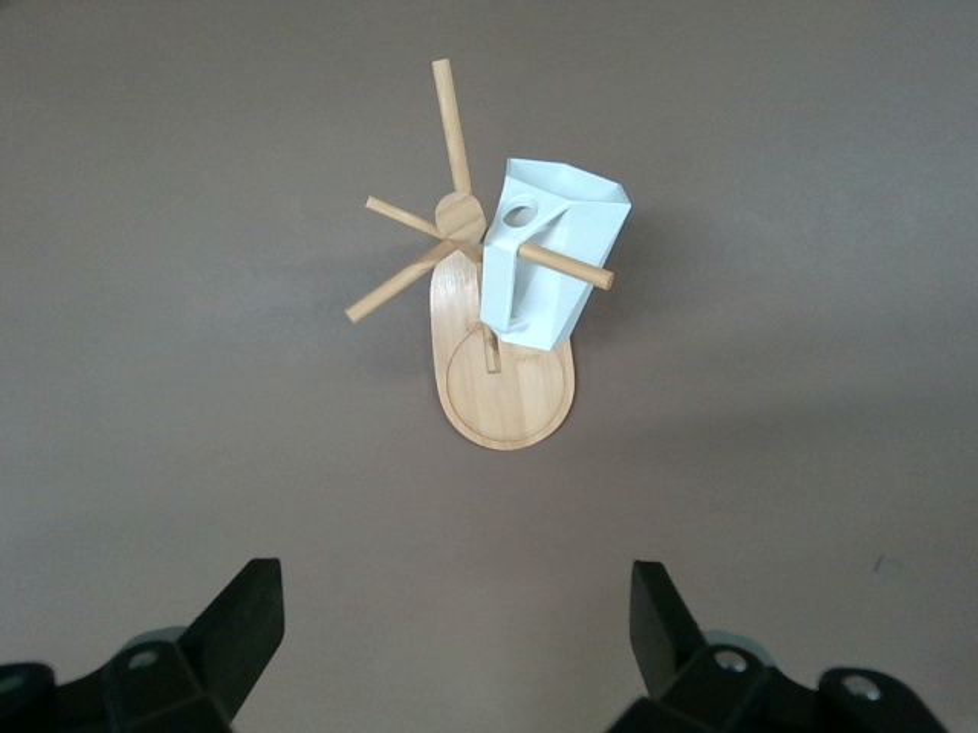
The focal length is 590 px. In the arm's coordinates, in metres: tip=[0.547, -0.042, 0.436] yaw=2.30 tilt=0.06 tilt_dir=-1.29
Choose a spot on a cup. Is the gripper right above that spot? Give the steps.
Cup: pixel (538, 309)
Spot straight below the gripper: (509, 409)
Gap right in the image ≈ 0.028 m
Gap up in the image ≈ 0.089 m
Image right, in the arm's axes = (cos(yaw), sin(yaw)) = (cos(2.30), sin(2.30)) = (-0.666, 0.746)
Image up, in the arm's axes = (-sin(yaw), cos(yaw)) = (-0.746, -0.666)
Move = gap right × image right + gap up × image up = 0.028 × (-0.666, 0.746) + 0.089 × (-0.746, -0.666) = (-0.085, -0.038) m
New position = tip + move = (0.547, -0.042) + (-0.085, -0.038) = (0.462, -0.080) m
Length of the move = √((-0.085)² + (-0.038)²) = 0.093 m
Lined up (within 0.02 m)? 0.093 ≥ 0.02, so no
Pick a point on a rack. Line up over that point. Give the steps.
Rack: pixel (505, 399)
Spot straight below the gripper: (509, 409)
Gap right in the image ≈ -0.003 m
Gap up in the image ≈ 0.010 m
Image right, in the arm's axes = (cos(yaw), sin(yaw)) = (cos(2.30), sin(2.30)) = (-0.666, 0.746)
Image up, in the arm's axes = (-sin(yaw), cos(yaw)) = (-0.746, -0.666)
Move = gap right × image right + gap up × image up = -0.003 × (-0.666, 0.746) + 0.010 × (-0.746, -0.666) = (-0.005, -0.009) m
New position = tip + move = (0.547, -0.042) + (-0.005, -0.009) = (0.542, -0.051) m
Length of the move = √((-0.005)² + (-0.009)²) = 0.010 m
Lined up already (within 0.02 m)? 0.010 < 0.02, so yes
